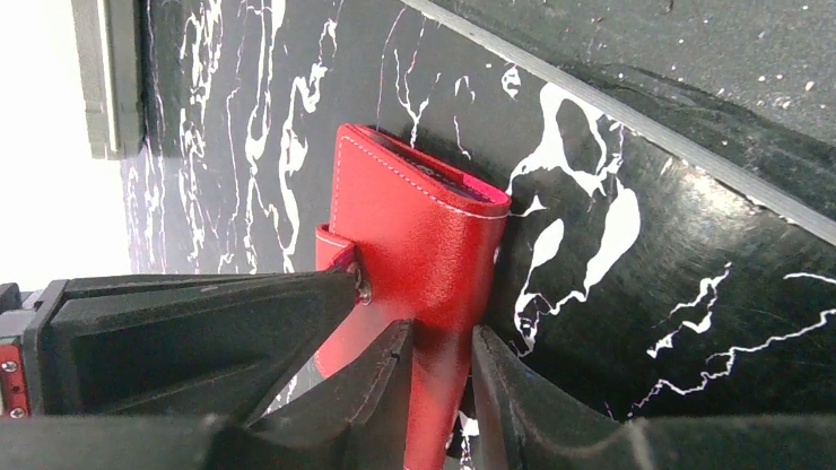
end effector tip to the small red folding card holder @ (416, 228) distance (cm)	3.4
